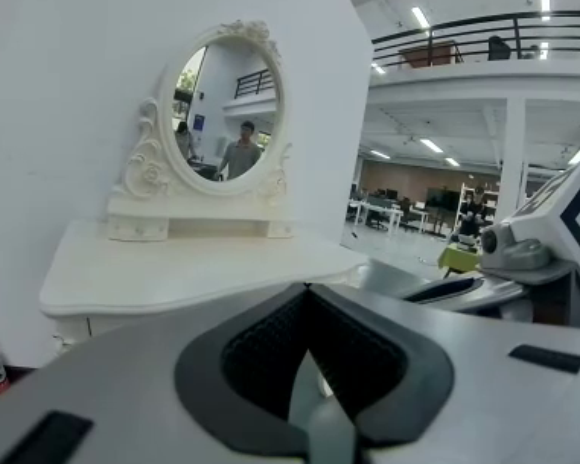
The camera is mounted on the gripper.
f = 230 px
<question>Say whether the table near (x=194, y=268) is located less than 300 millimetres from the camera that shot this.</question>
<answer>No.</answer>
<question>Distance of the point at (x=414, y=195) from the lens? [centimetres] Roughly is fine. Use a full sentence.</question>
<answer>Along the camera's viewing axis, the point at (x=414, y=195) is 517 centimetres out.</answer>
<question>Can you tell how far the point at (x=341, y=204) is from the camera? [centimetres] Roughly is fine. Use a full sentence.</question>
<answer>The depth of the point at (x=341, y=204) is 136 centimetres.</answer>
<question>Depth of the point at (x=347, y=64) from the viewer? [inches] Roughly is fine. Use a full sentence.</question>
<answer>The point at (x=347, y=64) lies at roughly 42 inches from the camera.</answer>
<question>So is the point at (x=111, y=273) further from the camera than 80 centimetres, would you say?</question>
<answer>No.</answer>
